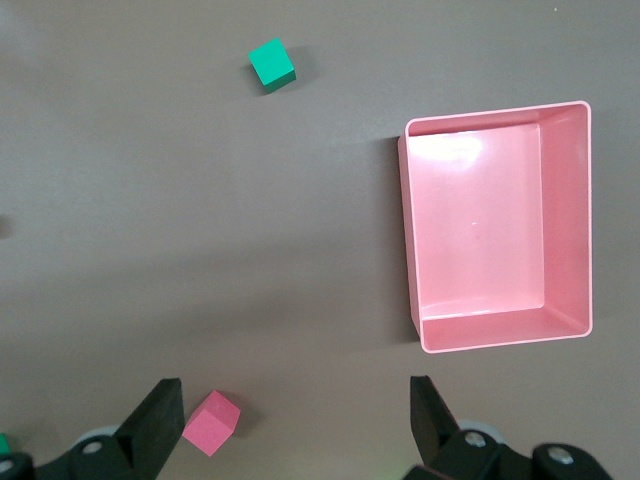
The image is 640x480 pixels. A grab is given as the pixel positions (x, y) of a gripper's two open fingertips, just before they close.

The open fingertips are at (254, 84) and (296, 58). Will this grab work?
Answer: Yes

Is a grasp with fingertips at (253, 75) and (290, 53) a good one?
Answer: Yes

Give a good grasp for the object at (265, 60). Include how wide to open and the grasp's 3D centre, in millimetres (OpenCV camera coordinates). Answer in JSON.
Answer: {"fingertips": [[253, 79], [294, 56]], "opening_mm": 68, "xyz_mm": [-70, -252, 560]}

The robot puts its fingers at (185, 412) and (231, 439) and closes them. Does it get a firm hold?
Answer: Yes

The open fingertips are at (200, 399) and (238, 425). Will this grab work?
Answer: Yes

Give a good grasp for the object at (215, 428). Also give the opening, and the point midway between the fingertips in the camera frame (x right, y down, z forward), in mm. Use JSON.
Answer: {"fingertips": [[188, 407], [231, 437]], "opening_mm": 88, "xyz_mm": [-184, 297, 630]}

